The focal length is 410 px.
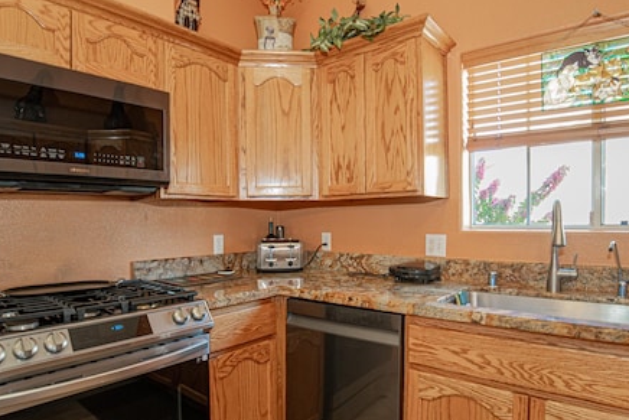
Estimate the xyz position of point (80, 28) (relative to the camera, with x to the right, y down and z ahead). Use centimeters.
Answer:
(-98, -75, 176)

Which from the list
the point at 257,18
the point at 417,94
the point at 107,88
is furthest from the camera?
the point at 257,18

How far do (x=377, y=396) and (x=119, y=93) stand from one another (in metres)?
1.72

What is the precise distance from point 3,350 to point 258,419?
1.21 meters

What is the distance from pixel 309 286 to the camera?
2061 mm

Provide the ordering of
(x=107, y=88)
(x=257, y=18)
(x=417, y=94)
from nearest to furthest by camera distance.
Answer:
1. (x=107, y=88)
2. (x=417, y=94)
3. (x=257, y=18)

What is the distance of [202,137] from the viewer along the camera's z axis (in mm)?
2213

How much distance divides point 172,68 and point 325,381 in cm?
169

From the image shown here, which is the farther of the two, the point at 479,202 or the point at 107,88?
the point at 479,202

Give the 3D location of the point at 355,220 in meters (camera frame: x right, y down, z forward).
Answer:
(0.26, 0.07, 2.68)

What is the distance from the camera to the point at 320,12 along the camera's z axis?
2.91m

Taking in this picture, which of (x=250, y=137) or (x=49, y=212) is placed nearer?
(x=49, y=212)

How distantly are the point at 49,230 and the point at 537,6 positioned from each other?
2.57 m

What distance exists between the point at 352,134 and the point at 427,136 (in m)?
0.41

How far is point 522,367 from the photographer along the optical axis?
4.68ft

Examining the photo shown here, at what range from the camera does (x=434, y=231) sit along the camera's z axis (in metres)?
2.37

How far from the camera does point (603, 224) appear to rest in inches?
77.6

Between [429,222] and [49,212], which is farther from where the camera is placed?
[429,222]

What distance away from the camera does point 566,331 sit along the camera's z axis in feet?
4.39

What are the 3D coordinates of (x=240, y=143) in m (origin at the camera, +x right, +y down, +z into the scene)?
(-0.43, -0.38, 2.40)

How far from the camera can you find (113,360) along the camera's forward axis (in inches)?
54.4

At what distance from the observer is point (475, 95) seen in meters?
2.32

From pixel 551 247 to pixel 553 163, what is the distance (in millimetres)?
468
